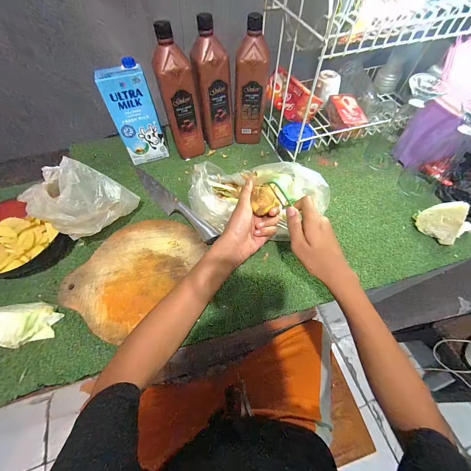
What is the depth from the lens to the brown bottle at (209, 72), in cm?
52.2
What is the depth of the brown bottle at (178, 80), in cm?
49.7
